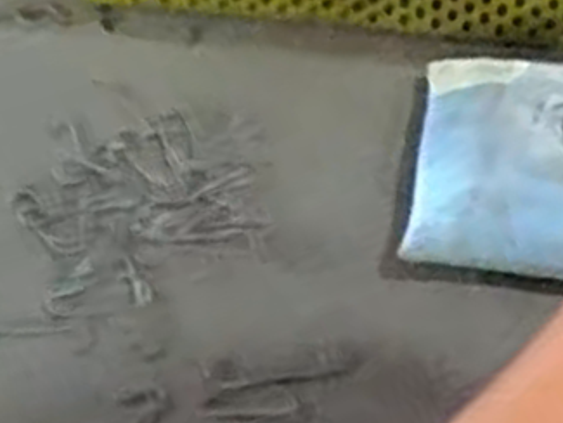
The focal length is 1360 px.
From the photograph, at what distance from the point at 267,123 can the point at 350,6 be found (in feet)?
0.235

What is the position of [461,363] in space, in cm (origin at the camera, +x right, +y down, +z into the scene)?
(7.0, 5.9, 53.9)

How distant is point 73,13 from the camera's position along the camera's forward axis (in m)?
0.689

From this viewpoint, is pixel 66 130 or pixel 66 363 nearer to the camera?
pixel 66 363

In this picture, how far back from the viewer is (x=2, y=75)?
0.657 metres

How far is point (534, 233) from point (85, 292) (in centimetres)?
18.6

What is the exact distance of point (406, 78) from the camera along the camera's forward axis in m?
0.641

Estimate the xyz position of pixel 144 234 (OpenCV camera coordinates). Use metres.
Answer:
(-0.059, 0.010, 0.588)

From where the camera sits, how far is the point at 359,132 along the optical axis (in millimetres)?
623

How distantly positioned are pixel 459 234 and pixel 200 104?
15.0 centimetres

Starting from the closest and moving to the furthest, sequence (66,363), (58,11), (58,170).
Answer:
(66,363), (58,170), (58,11)

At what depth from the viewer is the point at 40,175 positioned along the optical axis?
61.1 cm

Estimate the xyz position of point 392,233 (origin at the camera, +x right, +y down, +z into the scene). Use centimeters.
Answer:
(4.6, 0.9, 57.9)

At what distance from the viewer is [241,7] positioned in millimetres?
665

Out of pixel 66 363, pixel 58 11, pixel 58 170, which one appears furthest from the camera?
pixel 58 11

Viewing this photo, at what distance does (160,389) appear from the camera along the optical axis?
1.773ft

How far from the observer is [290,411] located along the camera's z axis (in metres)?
0.533

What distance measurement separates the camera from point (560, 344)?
34.7 centimetres

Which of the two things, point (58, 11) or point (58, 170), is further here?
point (58, 11)

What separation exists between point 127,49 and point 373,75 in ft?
0.403

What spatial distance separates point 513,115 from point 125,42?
0.655ft

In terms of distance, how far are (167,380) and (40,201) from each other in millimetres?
112
